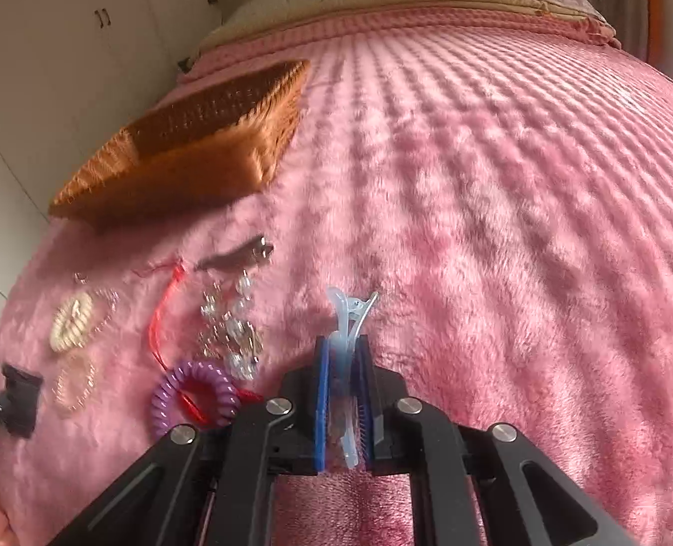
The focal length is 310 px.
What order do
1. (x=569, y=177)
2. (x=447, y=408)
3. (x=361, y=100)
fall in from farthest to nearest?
1. (x=361, y=100)
2. (x=569, y=177)
3. (x=447, y=408)

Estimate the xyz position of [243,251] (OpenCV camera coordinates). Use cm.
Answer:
(-5.5, -1.3, 17.6)

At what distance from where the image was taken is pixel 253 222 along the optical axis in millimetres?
198

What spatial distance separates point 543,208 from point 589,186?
0.183 ft

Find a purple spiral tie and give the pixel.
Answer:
(194, 398)

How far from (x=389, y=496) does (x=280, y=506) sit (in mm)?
42

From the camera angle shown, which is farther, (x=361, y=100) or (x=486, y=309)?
(x=361, y=100)

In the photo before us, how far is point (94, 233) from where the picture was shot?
10.52 inches

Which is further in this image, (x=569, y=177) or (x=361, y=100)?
(x=361, y=100)

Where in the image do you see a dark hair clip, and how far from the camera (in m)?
[239,258], 0.175 m

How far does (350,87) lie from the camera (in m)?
0.330

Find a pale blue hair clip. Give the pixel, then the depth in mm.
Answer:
(350, 328), 128 mm

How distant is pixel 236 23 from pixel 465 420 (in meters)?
1.287

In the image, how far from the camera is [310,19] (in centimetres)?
78.7

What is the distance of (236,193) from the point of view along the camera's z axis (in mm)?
210

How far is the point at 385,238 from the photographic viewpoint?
163 mm

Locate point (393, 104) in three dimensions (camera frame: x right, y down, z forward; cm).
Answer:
(5.6, -16.8, 27.1)

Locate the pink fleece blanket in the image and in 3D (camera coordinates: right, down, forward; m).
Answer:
(519, 223), at (0.102, -0.027, 0.148)

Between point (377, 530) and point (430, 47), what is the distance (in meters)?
0.630

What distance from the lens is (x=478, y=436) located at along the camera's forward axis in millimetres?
67

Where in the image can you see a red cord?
(153, 325)

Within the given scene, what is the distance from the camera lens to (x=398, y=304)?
13.7cm
